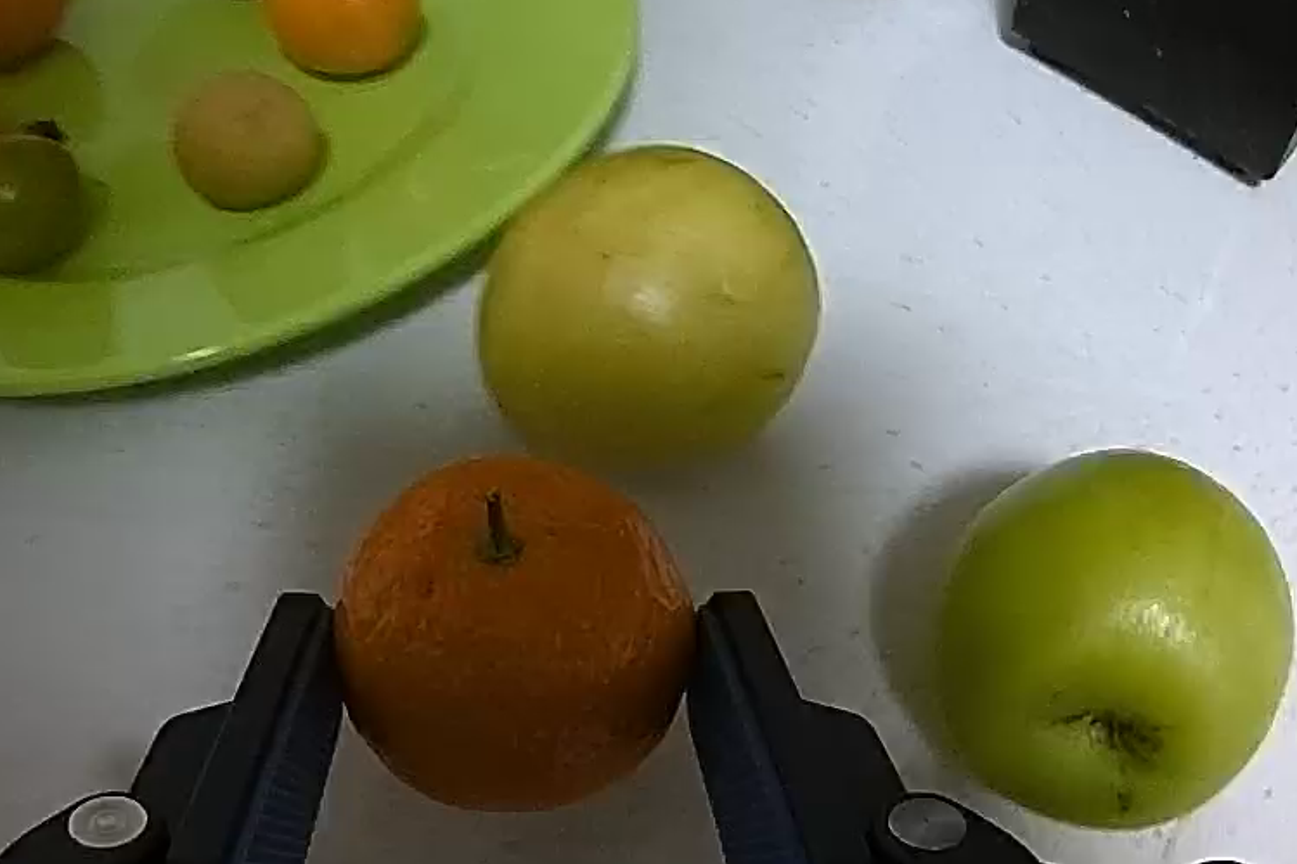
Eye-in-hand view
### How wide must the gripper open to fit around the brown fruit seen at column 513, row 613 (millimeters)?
38 mm.

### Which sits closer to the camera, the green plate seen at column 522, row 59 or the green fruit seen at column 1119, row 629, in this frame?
The green fruit.

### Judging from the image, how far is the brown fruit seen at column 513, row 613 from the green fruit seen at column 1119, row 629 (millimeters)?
68 mm.

